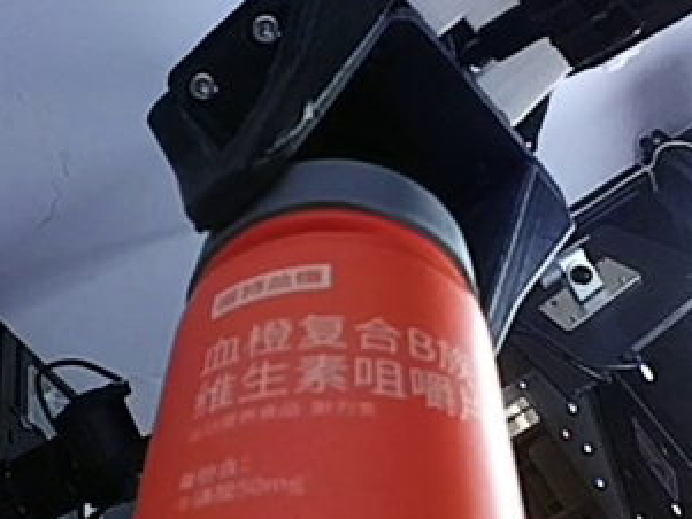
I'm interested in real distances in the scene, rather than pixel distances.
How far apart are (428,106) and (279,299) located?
10.1cm

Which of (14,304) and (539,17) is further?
(14,304)

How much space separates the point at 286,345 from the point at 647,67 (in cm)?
85.4

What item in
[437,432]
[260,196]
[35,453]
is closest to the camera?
[437,432]

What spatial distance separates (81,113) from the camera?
67.7 centimetres

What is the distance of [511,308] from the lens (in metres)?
0.17

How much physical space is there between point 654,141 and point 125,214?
61.0 centimetres

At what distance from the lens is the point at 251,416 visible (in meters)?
0.09

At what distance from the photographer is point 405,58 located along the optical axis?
0.608 ft

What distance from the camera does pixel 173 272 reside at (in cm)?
80.4

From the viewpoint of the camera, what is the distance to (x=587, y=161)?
89.3cm

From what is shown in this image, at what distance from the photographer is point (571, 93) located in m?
0.83

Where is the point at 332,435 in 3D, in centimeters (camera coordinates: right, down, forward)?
(-0.1, 1.9, 8.5)

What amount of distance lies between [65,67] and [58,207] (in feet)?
0.47

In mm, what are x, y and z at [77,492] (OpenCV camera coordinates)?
(-208, 185, 576)

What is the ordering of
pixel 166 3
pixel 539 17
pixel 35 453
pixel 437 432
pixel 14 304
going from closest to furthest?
pixel 437 432, pixel 539 17, pixel 35 453, pixel 166 3, pixel 14 304

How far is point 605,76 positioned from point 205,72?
2.433 ft

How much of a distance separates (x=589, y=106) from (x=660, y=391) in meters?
4.51

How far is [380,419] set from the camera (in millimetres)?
88

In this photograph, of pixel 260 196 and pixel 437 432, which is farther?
pixel 260 196

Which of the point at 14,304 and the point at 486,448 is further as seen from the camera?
the point at 14,304

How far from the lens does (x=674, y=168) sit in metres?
0.85

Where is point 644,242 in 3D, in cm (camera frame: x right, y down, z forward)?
(36.4, -1.7, 91.5)
